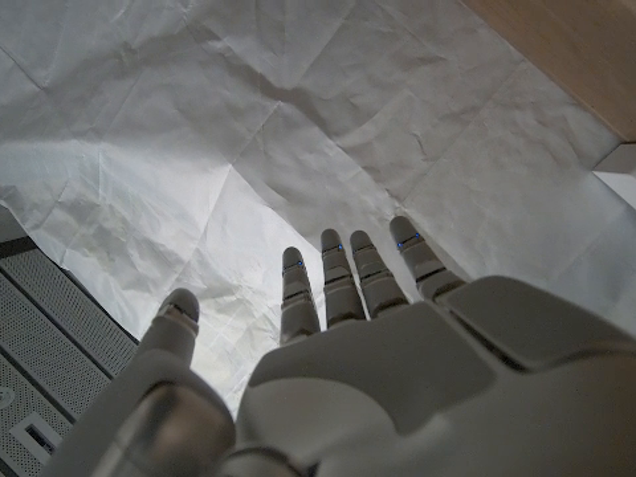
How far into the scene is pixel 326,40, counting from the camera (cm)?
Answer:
Around 44.9 centimetres.
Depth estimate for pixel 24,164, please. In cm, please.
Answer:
Around 61.4 centimetres.
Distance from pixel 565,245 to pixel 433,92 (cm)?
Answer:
Around 27.8 centimetres.
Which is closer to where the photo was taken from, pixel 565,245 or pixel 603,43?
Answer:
Pixel 603,43.
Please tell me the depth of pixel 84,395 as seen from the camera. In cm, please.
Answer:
Around 103.8 centimetres.
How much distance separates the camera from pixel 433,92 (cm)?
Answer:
Around 44.6 centimetres.
